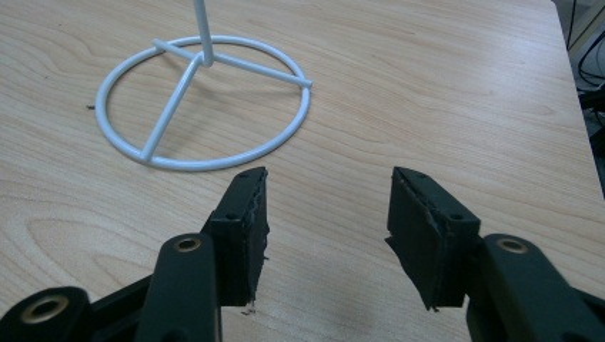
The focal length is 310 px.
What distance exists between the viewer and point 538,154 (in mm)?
195

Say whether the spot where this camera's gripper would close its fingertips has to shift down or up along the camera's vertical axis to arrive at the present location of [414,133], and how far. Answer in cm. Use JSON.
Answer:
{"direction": "up", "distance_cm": 3.1}

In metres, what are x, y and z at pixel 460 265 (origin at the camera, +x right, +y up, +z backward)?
(0.036, -0.022, -0.071)

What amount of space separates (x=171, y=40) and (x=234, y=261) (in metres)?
0.225

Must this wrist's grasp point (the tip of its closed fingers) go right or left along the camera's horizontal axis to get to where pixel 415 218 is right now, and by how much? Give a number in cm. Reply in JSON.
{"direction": "right", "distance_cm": 2.1}

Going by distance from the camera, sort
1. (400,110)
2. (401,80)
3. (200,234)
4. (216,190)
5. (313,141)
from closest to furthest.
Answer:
(200,234)
(216,190)
(313,141)
(400,110)
(401,80)

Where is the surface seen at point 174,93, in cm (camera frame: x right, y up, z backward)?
(-7.2, 4.4, -17.5)

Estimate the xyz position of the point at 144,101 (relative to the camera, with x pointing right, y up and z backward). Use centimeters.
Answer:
(-10.1, 4.4, -19.9)

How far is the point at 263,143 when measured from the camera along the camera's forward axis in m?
0.184

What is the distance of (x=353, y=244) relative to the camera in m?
0.148

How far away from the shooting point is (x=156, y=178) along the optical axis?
0.163 metres

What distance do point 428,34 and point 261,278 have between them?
0.263 m

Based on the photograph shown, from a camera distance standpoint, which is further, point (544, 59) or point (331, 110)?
point (544, 59)

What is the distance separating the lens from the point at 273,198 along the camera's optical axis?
0.527 ft

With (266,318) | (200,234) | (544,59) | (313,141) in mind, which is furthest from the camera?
(544,59)

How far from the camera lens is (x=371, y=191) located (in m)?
0.168

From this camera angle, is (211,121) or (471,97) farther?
(471,97)

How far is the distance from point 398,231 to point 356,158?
92mm

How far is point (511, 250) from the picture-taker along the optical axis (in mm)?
64

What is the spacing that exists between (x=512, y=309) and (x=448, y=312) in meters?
0.092

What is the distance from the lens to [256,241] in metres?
0.081

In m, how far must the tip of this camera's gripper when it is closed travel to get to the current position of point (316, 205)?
0.049

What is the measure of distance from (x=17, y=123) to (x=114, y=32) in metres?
0.109

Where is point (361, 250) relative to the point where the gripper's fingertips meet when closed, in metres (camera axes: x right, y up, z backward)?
(0.019, -0.031, -0.034)

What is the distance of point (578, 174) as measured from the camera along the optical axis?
18.8 cm

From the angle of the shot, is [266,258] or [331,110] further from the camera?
[331,110]

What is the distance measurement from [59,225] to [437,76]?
0.260 m
